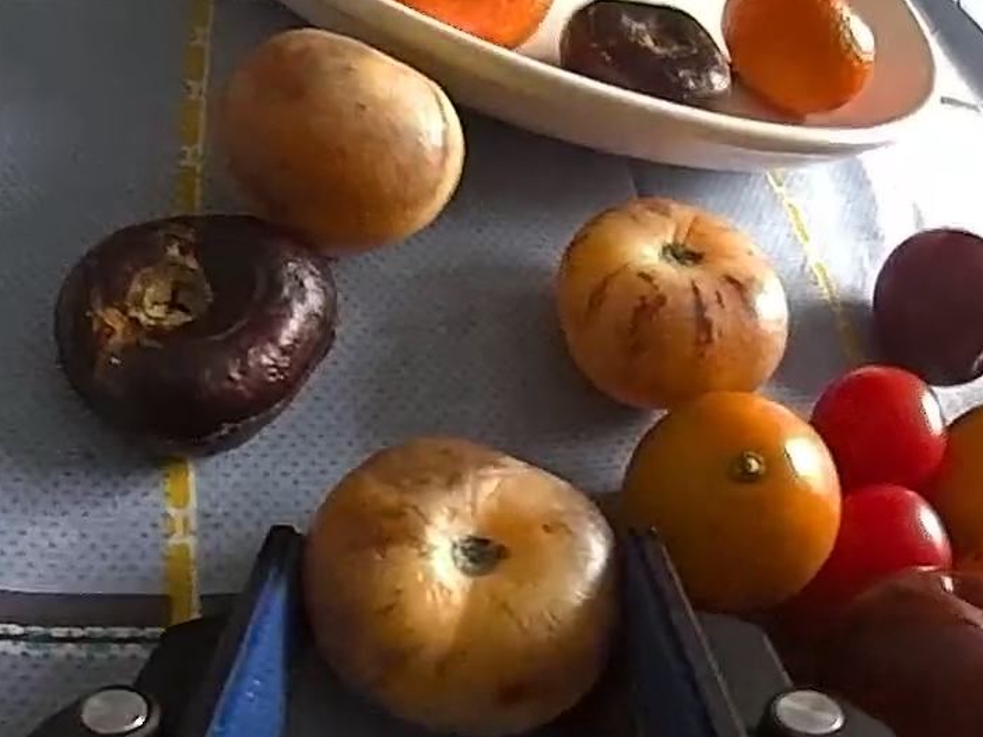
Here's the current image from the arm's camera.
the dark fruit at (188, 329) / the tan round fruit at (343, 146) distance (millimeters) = 39
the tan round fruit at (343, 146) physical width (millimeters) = 44
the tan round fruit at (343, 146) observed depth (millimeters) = 139
